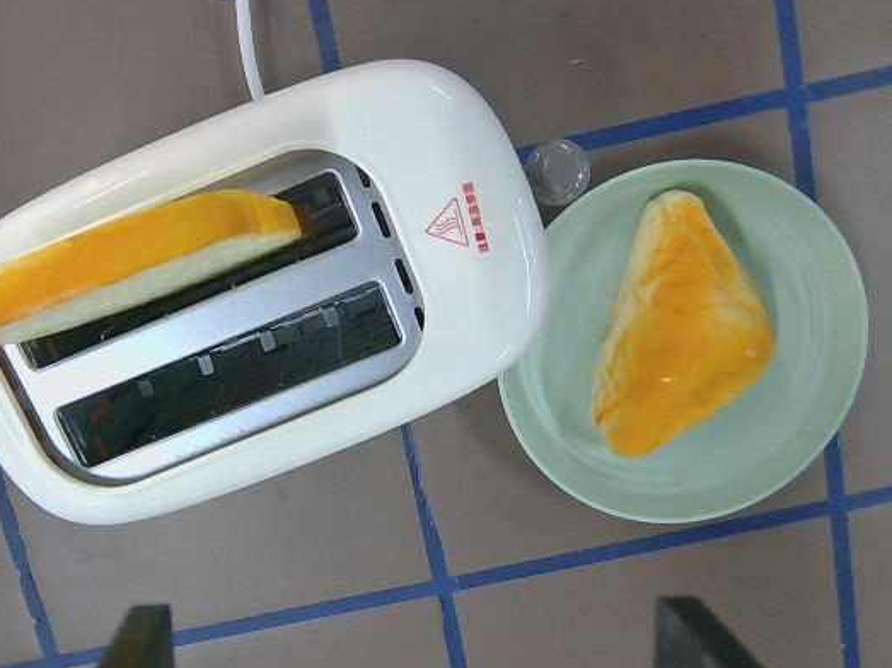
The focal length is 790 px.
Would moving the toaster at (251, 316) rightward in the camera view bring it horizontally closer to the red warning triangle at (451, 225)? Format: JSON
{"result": "yes"}
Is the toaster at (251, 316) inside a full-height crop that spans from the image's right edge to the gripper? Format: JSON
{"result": "no"}
